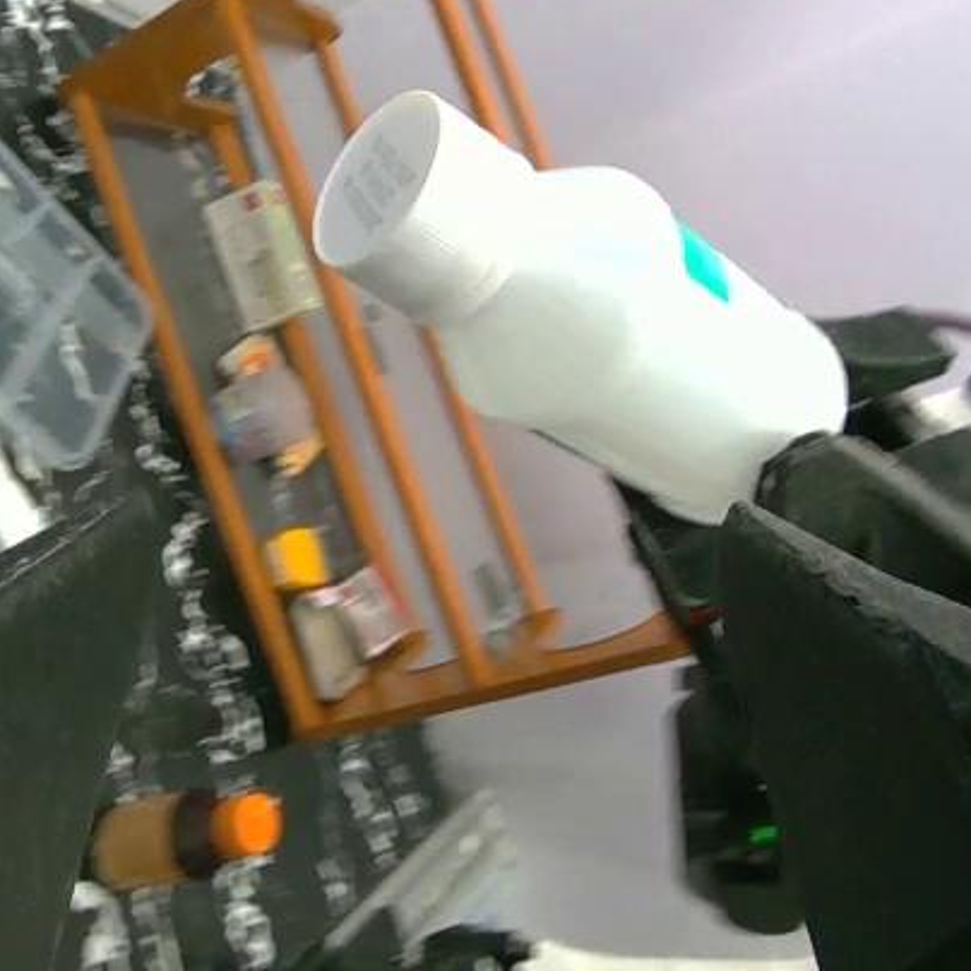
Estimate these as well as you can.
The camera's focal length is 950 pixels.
Question: Slicing the image top to bottom at a point between the white bottle @ (x=585, y=335) and the small bottle @ (x=162, y=840), would the small bottle @ (x=162, y=840) be in the right or left half?
A: right
B: left
Answer: B

Question: Suppose the camera were aimed squarely at the white bottle @ (x=585, y=335). Which way, right or left, should it pan to center the small bottle @ (x=162, y=840)?
A: left
B: right
Answer: A

Question: If this photo were turned upside down, which would then appear lower in it: the small bottle @ (x=162, y=840) or the white bottle @ (x=585, y=335)?
A: the white bottle
B: the small bottle
Answer: A

Question: If fog creeps into the image from the bottom edge, which of the small bottle @ (x=162, y=840) or the white bottle @ (x=585, y=335) is swallowed first?
A: the white bottle
B: the small bottle
Answer: B

Question: Which wording, farther from or closer to, turns 'the small bottle @ (x=162, y=840) is ___ the lens than the white bottle @ (x=585, y=335)' into an incorrect statement?
A: farther from
B: closer to
Answer: B

